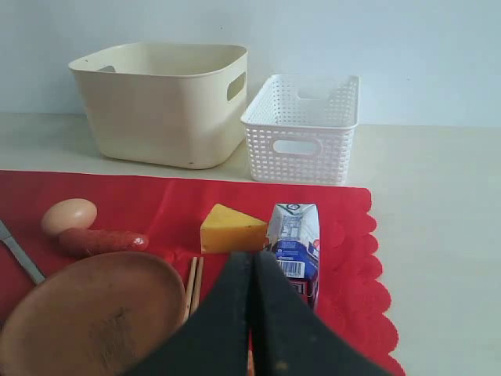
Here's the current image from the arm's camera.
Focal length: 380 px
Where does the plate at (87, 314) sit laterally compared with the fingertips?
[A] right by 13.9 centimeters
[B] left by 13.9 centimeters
B
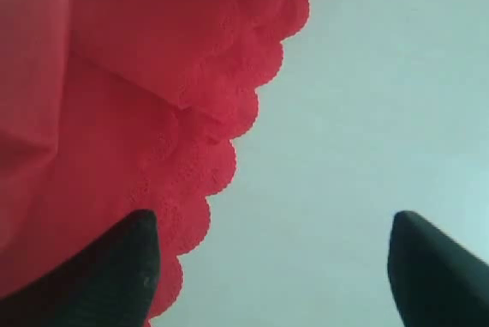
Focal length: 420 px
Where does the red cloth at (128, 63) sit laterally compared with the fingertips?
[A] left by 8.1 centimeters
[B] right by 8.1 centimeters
A
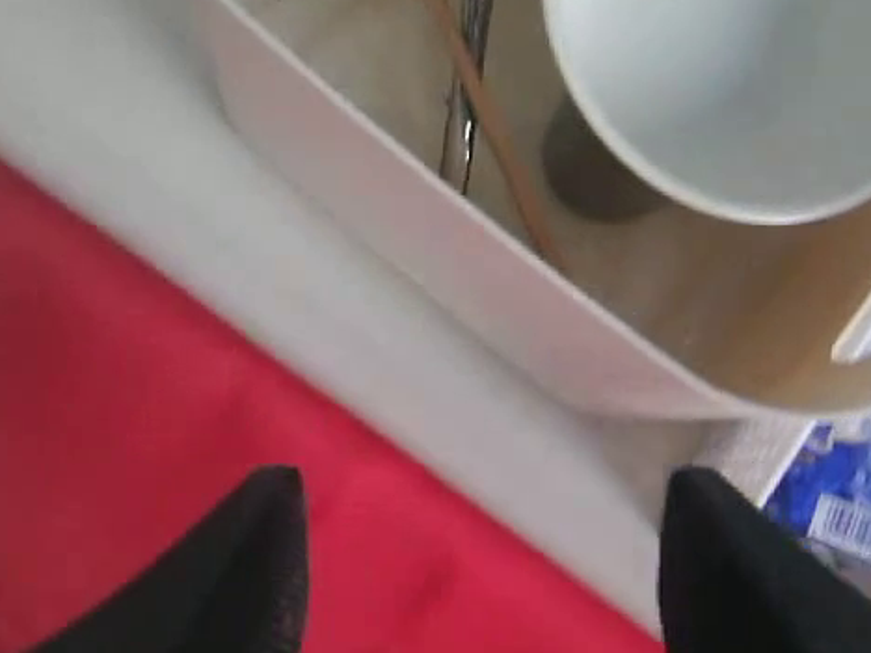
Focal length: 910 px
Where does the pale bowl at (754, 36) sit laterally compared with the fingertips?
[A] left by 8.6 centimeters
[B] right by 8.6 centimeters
B
